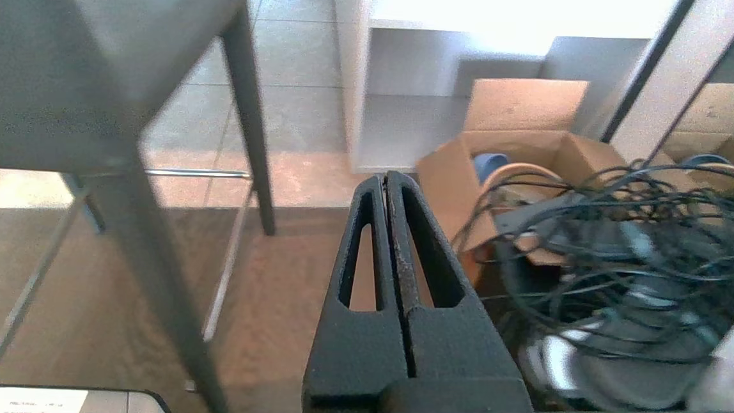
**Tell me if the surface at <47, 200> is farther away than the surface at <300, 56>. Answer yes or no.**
No.

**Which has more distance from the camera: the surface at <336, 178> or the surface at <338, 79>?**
the surface at <338, 79>

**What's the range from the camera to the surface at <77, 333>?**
About 759 mm.

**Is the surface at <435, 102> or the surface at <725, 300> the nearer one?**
I'd say the surface at <725, 300>.

